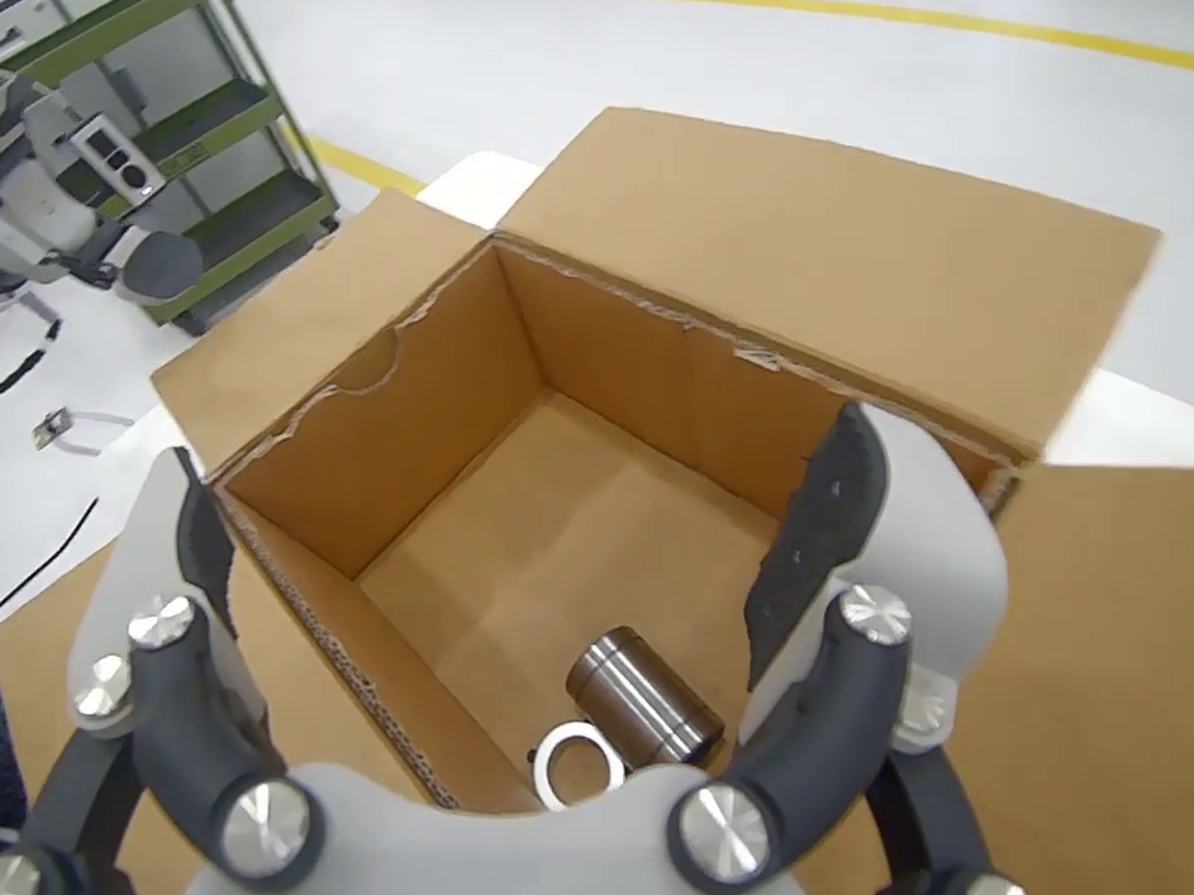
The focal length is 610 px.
is the metal cylinder at (623, 688) over 0.75 inches wide
Return a boolean.
true
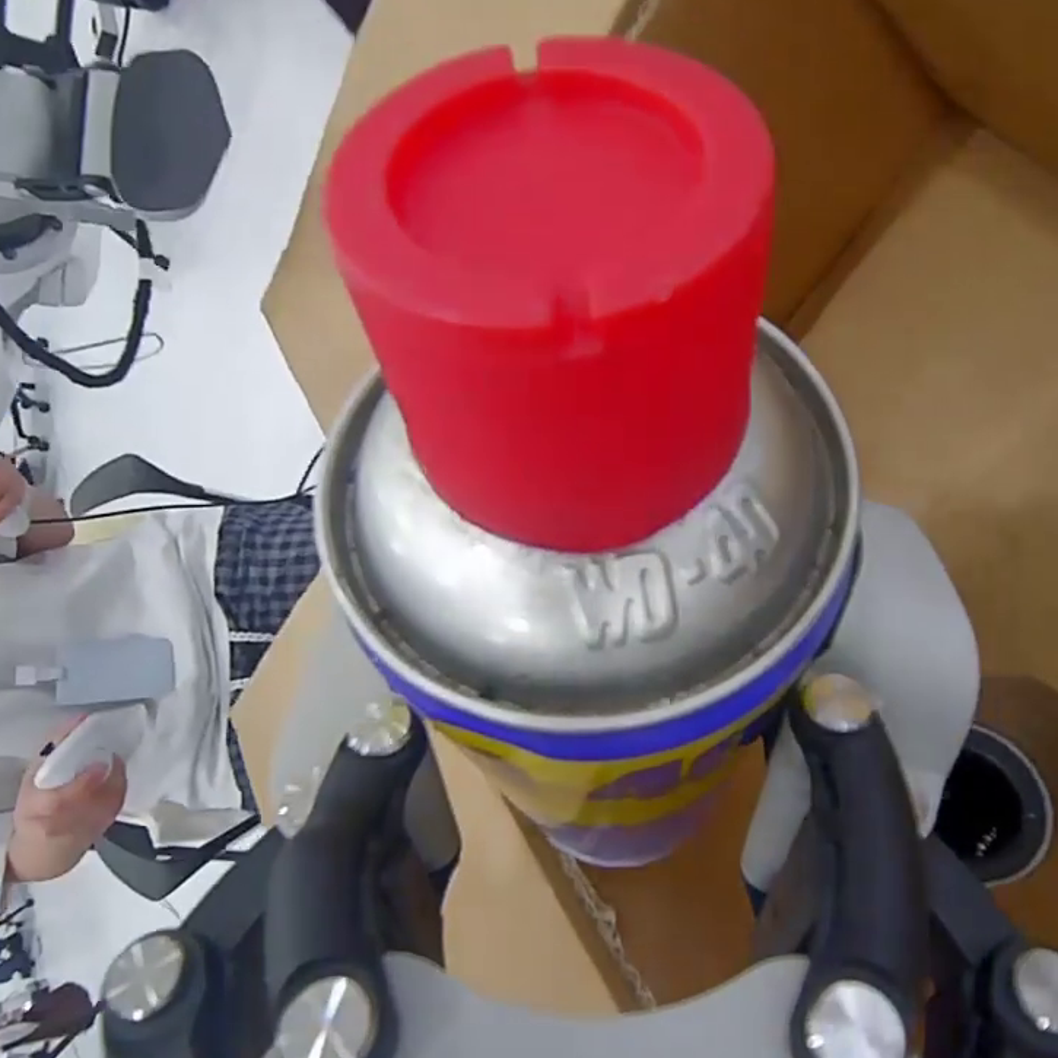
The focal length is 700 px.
is the red cap at (552, 245) over 1.8 inches wide
Return a boolean.
false
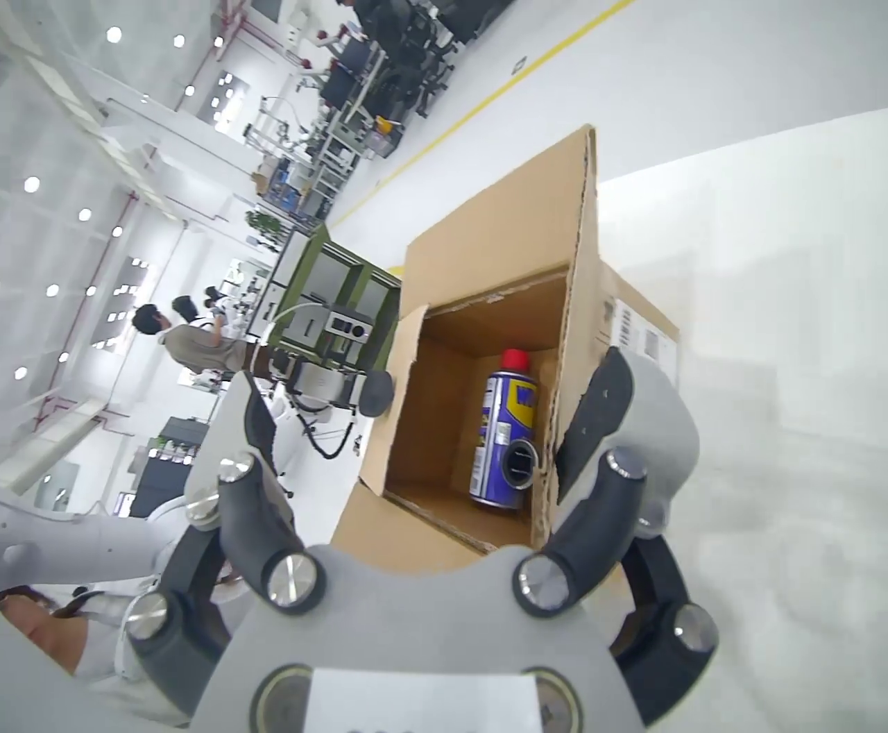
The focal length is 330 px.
is the spray can at (504, 454) over 5.6 inches wide
Return a boolean.
false
